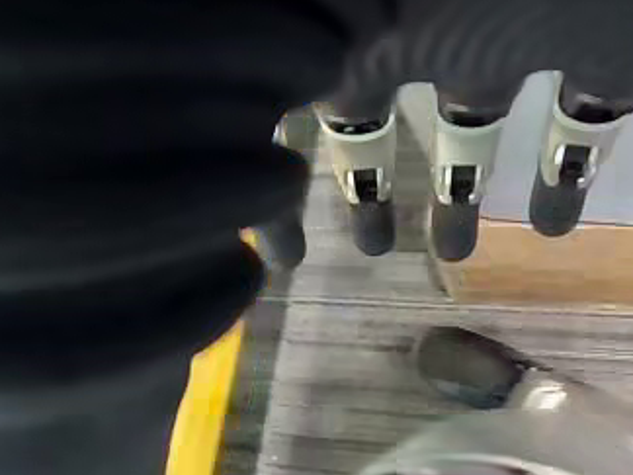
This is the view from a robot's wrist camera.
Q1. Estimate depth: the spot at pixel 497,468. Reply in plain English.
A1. The range from the camera to the spot at pixel 497,468 is 8.5 inches.

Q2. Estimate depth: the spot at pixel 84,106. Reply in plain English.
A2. The range from the camera to the spot at pixel 84,106 is 2.2 inches.

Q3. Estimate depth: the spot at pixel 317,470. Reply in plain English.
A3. The range from the camera to the spot at pixel 317,470 is 22.8 inches.

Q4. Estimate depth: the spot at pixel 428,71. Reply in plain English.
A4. The range from the camera to the spot at pixel 428,71 is 4.1 inches.

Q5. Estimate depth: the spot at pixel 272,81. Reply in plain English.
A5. The range from the camera to the spot at pixel 272,81 is 2.7 inches.

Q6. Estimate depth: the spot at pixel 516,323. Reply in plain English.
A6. The range from the camera to the spot at pixel 516,323 is 22.6 inches.

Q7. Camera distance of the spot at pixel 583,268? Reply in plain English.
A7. In this image, the depth of the spot at pixel 583,268 is roughly 19.7 inches.

